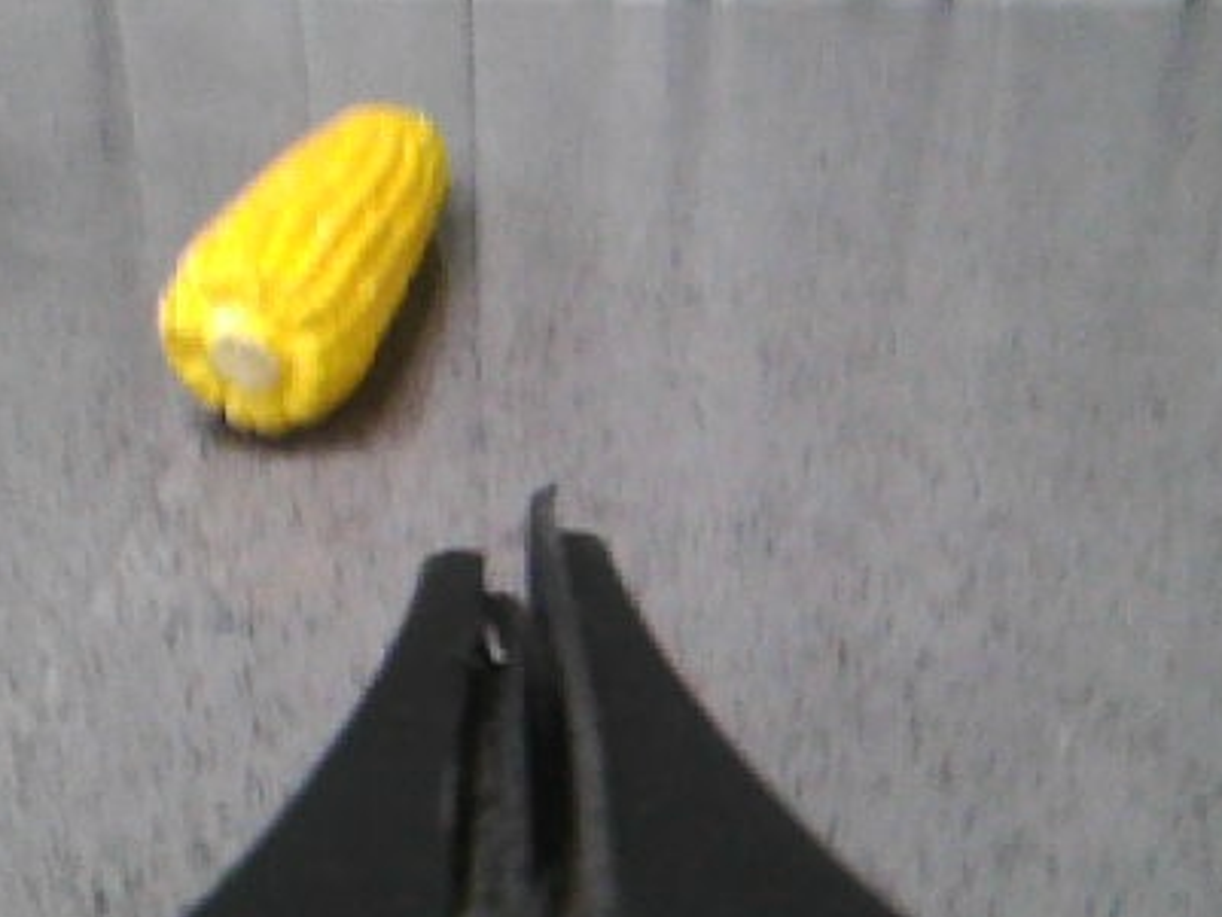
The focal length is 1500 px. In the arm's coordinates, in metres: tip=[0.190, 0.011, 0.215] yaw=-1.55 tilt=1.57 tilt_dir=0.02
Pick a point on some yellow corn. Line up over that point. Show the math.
Yellow corn: at (287, 290)
Spot straight below the gripper: below the picture
Offset right in the picture: about -0.056 m
Offset up in the picture: about 0.222 m
Picture right, in the arm's axes = (cos(yaw), sin(yaw)) = (cos(-1.55), sin(-1.55)) = (0.021, -1.000)
Picture up, in the arm's axes = (-sin(yaw), cos(yaw)) = (1.000, 0.021)
Move = offset right * picture right + offset up * picture up = -0.056 * (0.021, -1.000) + 0.222 * (1.000, 0.021) = (0.221, 0.061) m
Goal = tip + move = (0.190, 0.011) + (0.221, 0.061) = (0.411, 0.072) m
Length of the move = sqrt(0.221^2 + 0.061^2) = 0.229 m
Lined up to begin with (within 0.02 m)? 0.229 >= 0.02, so no
